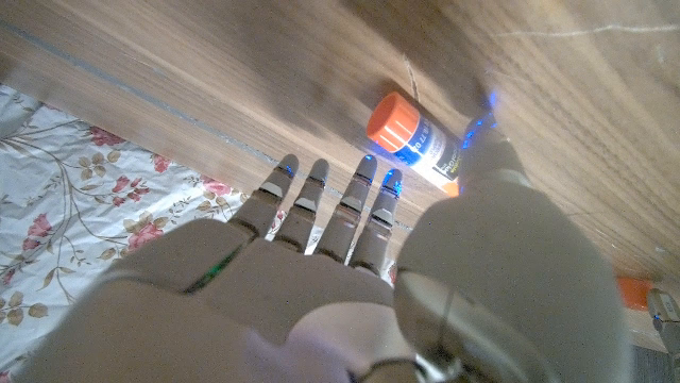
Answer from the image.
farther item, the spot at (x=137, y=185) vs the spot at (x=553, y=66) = The spot at (x=137, y=185)
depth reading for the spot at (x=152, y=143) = 39.3 centimeters
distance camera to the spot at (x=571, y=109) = 10.9 centimeters
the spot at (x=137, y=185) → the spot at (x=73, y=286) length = 17.4 centimeters
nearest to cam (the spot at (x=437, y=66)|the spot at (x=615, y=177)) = The spot at (x=437, y=66)
